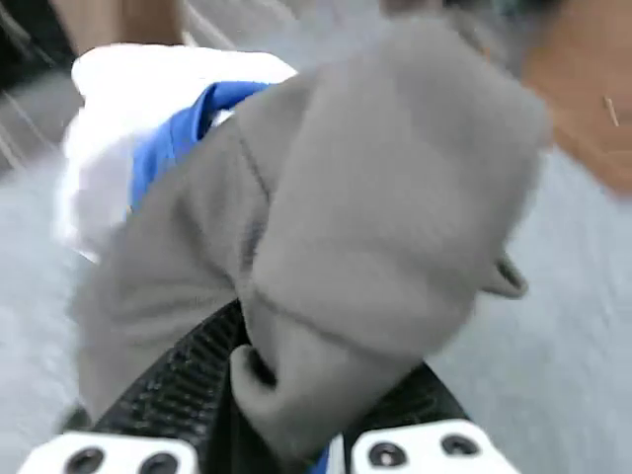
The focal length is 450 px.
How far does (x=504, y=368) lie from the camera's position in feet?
1.037

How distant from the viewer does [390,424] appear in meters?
0.081

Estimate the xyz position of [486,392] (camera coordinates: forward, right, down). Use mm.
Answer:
(308, 124, 110)

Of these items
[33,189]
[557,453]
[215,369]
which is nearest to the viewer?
[215,369]

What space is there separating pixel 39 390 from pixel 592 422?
37.9 centimetres

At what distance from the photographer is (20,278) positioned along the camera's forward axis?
343 millimetres

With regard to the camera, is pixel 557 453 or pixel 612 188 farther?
pixel 612 188

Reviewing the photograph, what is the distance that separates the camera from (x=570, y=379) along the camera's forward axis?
31.3cm

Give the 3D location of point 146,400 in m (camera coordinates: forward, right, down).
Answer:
(0.086, -0.030, 0.032)

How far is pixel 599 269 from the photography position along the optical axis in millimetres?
342

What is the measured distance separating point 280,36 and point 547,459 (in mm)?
415

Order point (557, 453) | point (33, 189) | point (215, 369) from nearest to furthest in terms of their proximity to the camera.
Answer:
point (215, 369)
point (557, 453)
point (33, 189)

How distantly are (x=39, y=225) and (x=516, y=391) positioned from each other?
377 millimetres

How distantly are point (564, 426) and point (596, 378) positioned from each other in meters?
0.044

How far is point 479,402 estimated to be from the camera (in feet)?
1.000

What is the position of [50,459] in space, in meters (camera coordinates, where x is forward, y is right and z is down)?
(0.070, -0.039, 0.035)

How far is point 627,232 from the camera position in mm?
351

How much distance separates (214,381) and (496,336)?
28.6cm

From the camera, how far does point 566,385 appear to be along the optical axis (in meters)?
0.312

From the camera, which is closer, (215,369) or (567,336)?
(215,369)

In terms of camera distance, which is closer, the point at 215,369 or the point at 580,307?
the point at 215,369

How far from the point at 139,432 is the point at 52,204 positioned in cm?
33.9

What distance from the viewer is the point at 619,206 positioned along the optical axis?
1.178 ft
